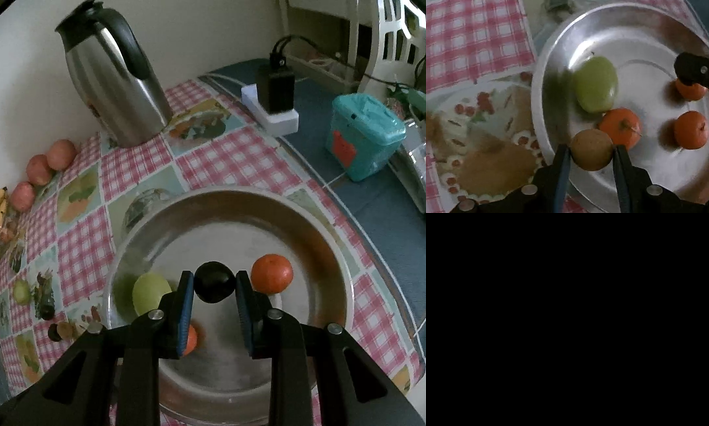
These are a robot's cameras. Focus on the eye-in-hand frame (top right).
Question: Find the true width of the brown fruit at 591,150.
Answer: Maybe 2.5 cm.

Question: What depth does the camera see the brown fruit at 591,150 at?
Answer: Approximately 11.3 cm.

